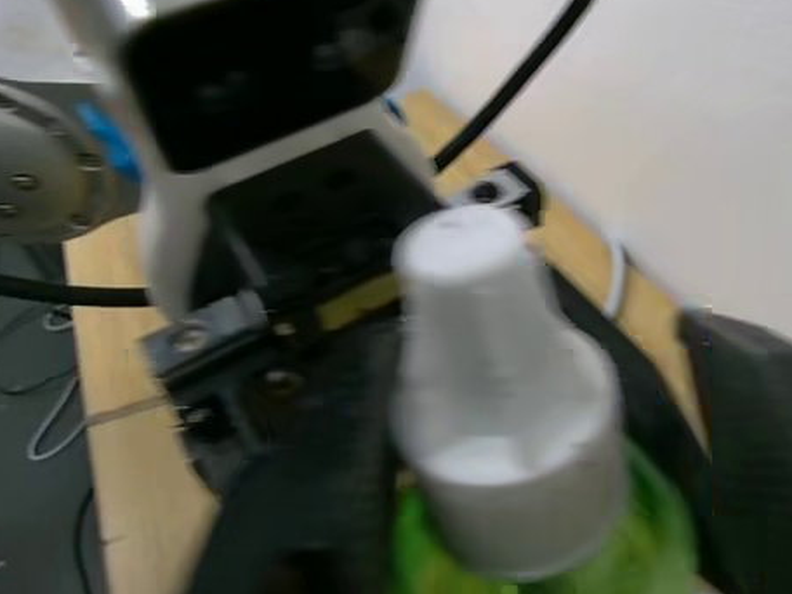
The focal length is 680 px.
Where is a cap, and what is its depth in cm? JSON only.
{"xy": [490, 369], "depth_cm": 7.3}
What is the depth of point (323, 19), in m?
0.092
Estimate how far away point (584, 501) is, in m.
0.078
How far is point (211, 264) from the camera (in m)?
0.125
